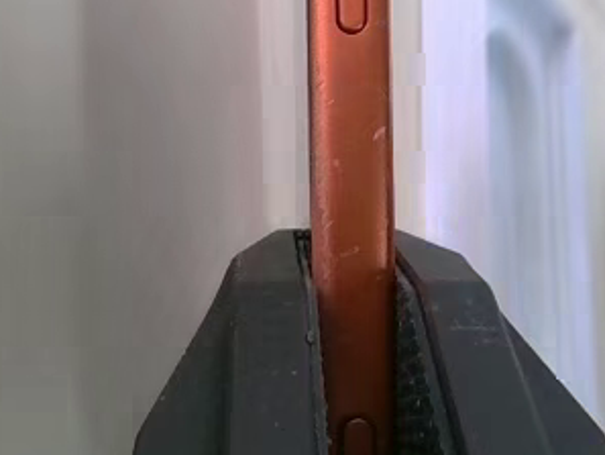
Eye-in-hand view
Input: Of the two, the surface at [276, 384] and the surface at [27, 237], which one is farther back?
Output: My answer is the surface at [27, 237].
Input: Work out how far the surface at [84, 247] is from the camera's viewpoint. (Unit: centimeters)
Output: Its depth is about 12.6 cm.
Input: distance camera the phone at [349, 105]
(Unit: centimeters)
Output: It's about 8.2 cm away.
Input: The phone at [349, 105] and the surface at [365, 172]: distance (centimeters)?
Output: Looks like 0.7 cm.
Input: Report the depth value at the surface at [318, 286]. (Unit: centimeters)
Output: The surface at [318, 286] sits about 8.1 cm away.
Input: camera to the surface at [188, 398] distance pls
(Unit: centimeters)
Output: Around 6.8 cm.
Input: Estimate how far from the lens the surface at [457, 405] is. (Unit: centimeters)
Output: Somewhere near 6.5 cm.
